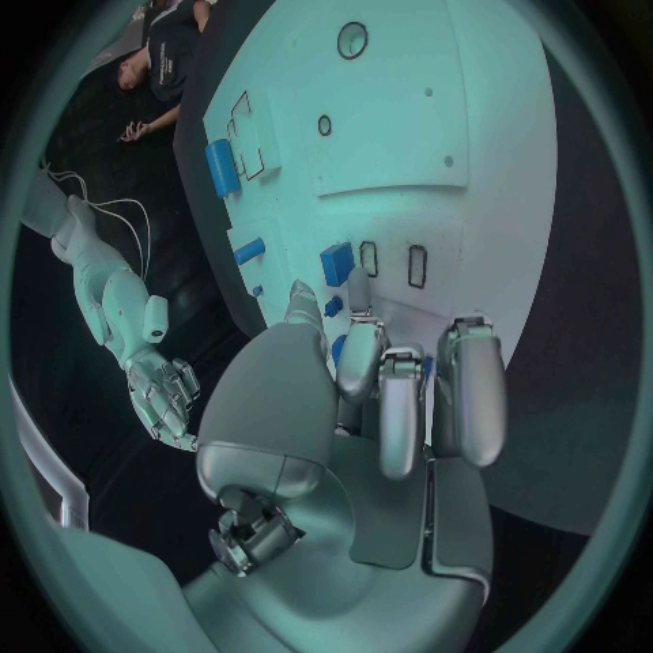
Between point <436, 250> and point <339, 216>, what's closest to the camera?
Point <436, 250>
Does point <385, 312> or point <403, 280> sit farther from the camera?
Point <385, 312>
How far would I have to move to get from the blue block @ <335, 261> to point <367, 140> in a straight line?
0.070 metres
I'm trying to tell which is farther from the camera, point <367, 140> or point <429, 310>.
Point <429, 310>
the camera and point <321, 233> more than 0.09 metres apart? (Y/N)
Y
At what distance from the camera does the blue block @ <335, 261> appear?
0.130 metres
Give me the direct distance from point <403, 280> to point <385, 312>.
0.034 metres
